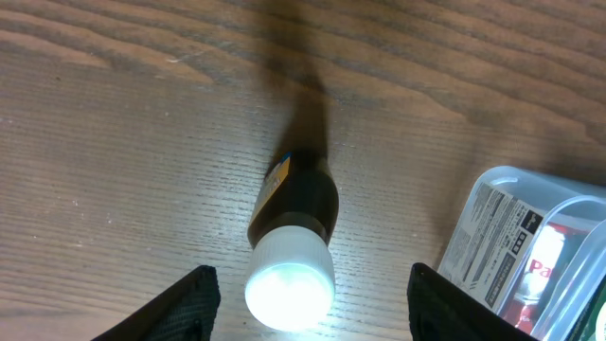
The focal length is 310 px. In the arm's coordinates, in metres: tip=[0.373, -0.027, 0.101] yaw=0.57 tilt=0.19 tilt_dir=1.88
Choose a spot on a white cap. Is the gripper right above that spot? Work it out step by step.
White cap: pixel (289, 295)
Going straight down, the gripper lands at: (302, 280)
Error right in the picture ≈ -0.004 m
Error up in the picture ≈ -0.005 m
Picture right, in the arm's axes = (cos(yaw), sin(yaw)) = (cos(0.57), sin(0.57)) = (0.842, 0.540)
Picture up, in the arm's axes = (-sin(yaw), cos(yaw)) = (-0.540, 0.842)
Move = error right × picture right + error up × picture up = -0.004 × (0.842, 0.540) + (-0.005) × (-0.540, 0.842) = (-0.001, -0.006) m
Goal = tip + move = (0.373, -0.027) + (-0.001, -0.006) = (0.372, -0.033) m
Length of the move = √((-0.001)² + (-0.006)²) = 0.006 m
Lined up (within 0.02 m)? 0.006 < 0.02, so yes
